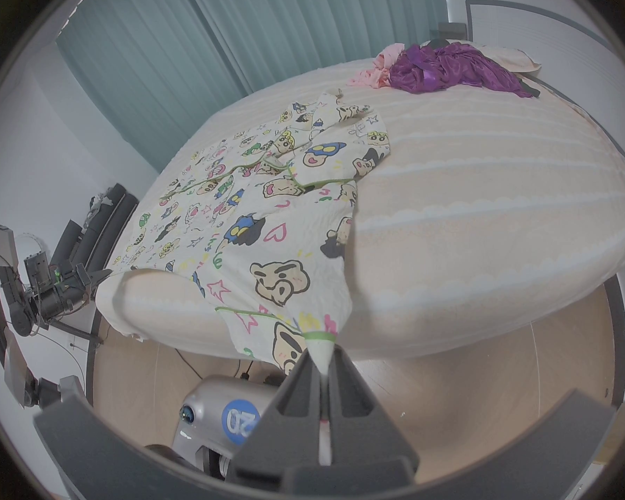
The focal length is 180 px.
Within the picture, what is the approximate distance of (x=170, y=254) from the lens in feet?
0.791

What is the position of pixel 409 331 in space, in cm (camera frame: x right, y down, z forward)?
(8.1, 6.9, 13.2)

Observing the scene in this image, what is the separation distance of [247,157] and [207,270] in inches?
11.17

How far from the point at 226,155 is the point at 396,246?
46.0 centimetres

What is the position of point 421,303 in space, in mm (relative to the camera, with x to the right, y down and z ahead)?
(88, 43, 128)

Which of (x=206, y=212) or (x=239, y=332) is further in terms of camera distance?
(x=206, y=212)

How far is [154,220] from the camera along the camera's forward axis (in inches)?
14.55

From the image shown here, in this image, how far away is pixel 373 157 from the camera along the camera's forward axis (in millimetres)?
207

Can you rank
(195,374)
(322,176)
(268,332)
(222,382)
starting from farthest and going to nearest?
(195,374), (222,382), (322,176), (268,332)

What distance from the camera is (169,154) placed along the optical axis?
1.679m

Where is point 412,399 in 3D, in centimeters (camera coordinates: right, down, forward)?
(27.0, 40.7, 36.0)

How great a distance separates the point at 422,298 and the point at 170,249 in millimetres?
341

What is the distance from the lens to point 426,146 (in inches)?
8.09

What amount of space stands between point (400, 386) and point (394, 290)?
1.513 ft

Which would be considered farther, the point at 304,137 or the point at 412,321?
the point at 304,137

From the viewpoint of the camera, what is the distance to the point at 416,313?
129 mm

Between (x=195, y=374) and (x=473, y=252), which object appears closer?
(x=473, y=252)

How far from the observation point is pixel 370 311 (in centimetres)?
14.0

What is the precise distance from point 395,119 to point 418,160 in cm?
13.4

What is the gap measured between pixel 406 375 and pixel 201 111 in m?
2.337

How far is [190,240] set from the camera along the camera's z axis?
0.236 metres

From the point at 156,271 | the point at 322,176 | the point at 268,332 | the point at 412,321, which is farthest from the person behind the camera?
the point at 156,271

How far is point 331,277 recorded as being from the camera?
109mm
